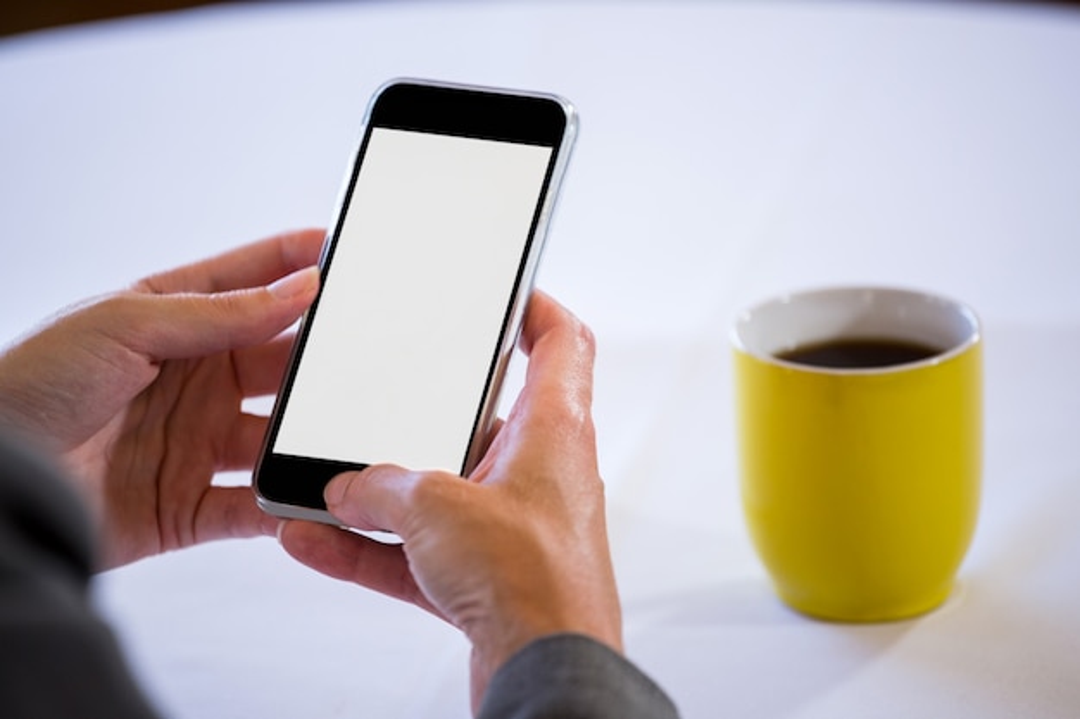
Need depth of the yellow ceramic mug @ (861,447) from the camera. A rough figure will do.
664 millimeters
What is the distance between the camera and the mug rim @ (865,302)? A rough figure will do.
709 millimeters
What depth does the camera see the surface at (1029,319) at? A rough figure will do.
853 millimeters
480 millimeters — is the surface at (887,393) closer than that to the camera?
no
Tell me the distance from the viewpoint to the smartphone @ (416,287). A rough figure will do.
693 millimeters
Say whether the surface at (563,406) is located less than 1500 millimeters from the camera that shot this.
yes
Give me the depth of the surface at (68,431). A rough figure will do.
702 millimeters
